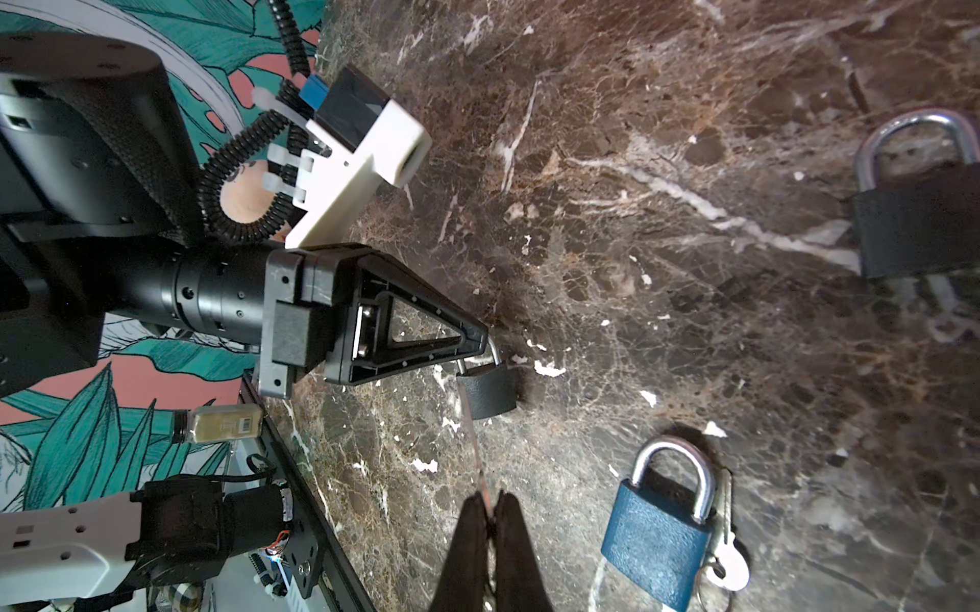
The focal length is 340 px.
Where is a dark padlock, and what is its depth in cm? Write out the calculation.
Position in the image: (488, 387)
Edge pixels: (461, 390), (508, 370)
Apparent span = √((508 − 461)² + (390 − 370)²) = 51 px
Actual span ≈ 3.1 cm
Distance from the camera = focal length × actual span ÷ apparent span = 340 × 3.1 ÷ 51 = 20.7 cm
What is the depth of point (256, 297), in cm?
17.0
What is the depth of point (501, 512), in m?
0.08
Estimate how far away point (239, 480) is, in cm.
40.4
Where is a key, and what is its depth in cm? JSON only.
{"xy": [723, 549], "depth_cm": 14.0}
